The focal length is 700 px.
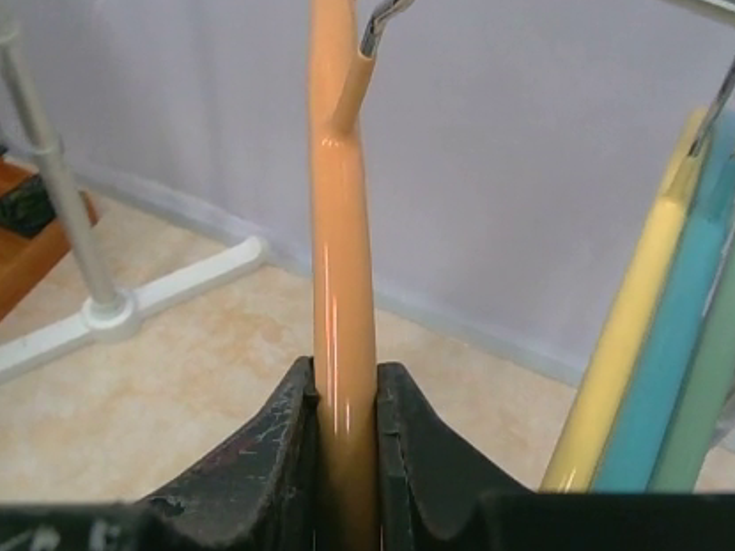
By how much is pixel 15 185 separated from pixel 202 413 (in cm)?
39.1

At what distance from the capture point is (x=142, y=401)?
69.6 centimetres

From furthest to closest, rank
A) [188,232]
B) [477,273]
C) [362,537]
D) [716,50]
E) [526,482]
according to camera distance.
[188,232]
[477,273]
[526,482]
[716,50]
[362,537]

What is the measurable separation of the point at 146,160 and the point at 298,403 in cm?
81.0

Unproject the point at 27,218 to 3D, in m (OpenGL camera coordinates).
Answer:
(-0.381, 0.064, -0.775)

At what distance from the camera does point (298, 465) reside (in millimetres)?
88

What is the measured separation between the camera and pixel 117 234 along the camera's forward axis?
2.752 ft

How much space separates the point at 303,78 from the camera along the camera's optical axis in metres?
0.648

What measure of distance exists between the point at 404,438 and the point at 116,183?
34.44 inches

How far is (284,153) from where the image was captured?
0.735m

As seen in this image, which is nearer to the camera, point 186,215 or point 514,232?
point 514,232

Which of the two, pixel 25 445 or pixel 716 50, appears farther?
pixel 25 445

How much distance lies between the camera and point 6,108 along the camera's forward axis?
917 millimetres

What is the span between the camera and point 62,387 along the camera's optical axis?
2.313 ft

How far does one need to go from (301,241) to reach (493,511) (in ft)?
2.576

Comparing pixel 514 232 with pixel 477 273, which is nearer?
pixel 514 232

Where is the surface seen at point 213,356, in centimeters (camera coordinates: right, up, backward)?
(-16.2, -8.5, -73.1)

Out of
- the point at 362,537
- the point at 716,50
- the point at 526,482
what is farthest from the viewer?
the point at 526,482

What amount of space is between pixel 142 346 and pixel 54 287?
5.46 inches

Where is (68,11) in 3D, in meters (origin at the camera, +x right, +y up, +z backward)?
(-0.317, 0.280, -0.731)

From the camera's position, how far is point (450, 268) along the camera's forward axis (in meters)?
0.738

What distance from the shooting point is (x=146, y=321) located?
2.483ft

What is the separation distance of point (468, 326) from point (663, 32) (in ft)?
1.228
